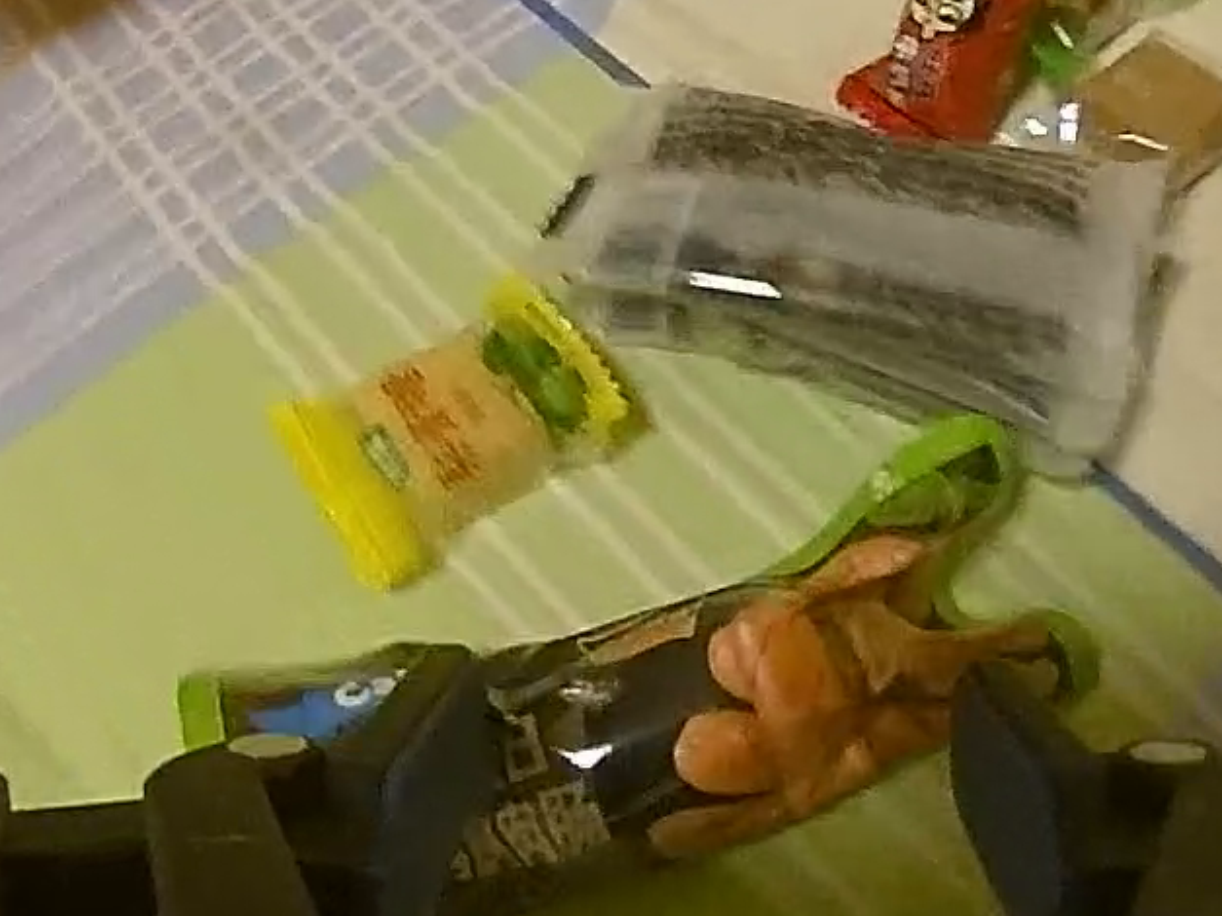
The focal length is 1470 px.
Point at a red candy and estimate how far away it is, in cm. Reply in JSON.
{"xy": [952, 16], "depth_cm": 21.9}
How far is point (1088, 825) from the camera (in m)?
0.100
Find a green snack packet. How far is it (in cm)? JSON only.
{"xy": [692, 716], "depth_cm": 15.5}
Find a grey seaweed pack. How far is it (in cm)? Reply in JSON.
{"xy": [864, 267], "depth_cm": 19.6}
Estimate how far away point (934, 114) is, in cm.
22.2
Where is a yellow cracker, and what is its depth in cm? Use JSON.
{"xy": [458, 439], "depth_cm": 19.6}
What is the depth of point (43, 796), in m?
0.178
